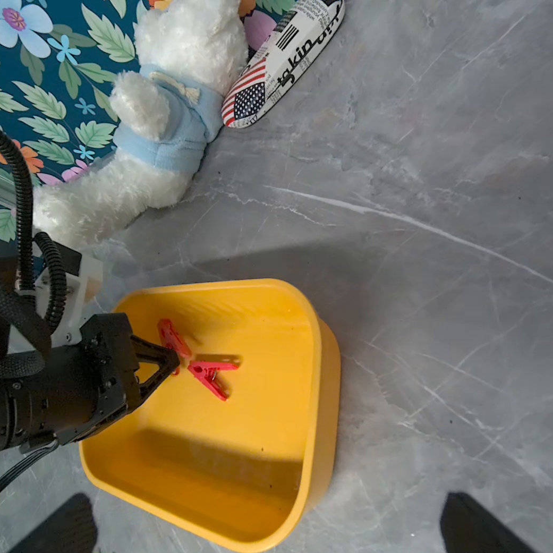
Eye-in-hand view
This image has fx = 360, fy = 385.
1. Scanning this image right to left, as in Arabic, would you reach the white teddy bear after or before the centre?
after
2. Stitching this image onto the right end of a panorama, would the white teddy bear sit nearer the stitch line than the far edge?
yes
